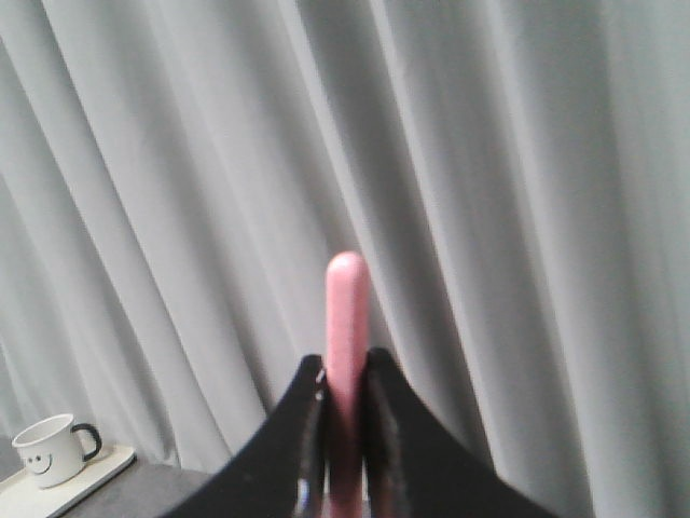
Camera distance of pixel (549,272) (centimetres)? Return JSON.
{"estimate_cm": 44.6}

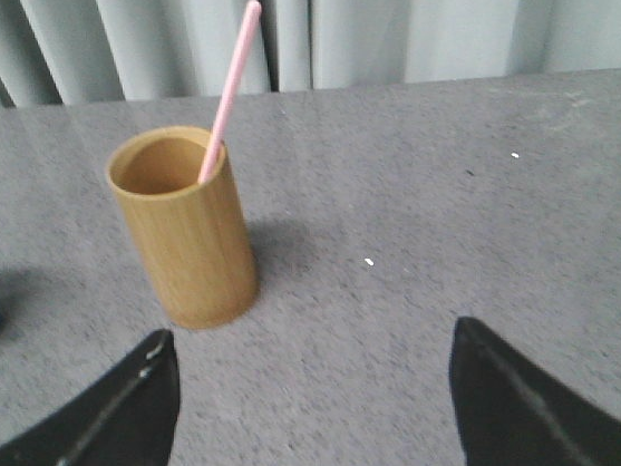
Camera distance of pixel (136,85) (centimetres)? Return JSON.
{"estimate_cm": 69.0}

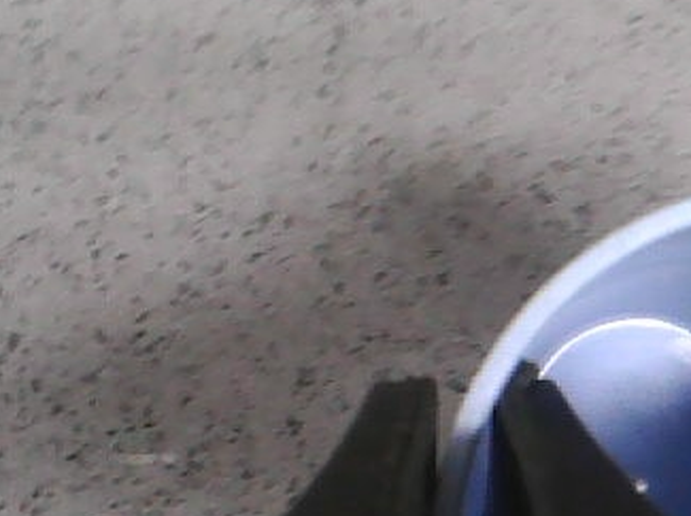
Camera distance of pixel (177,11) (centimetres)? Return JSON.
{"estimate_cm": 24.5}

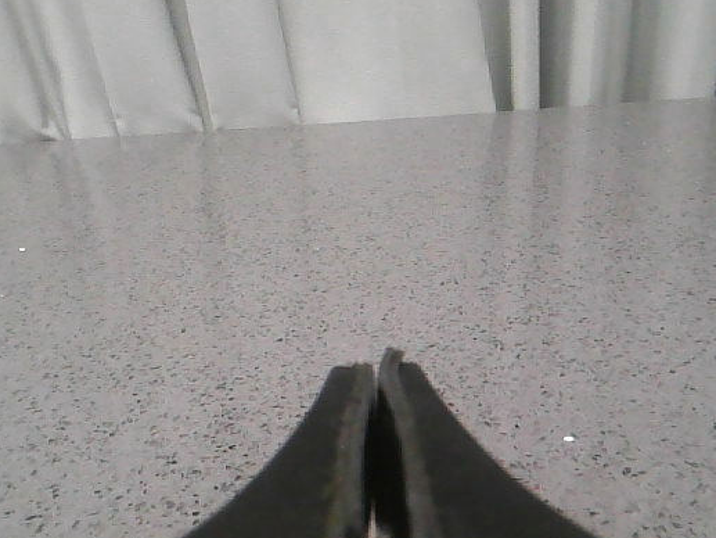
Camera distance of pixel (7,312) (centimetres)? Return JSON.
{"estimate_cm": 35.1}

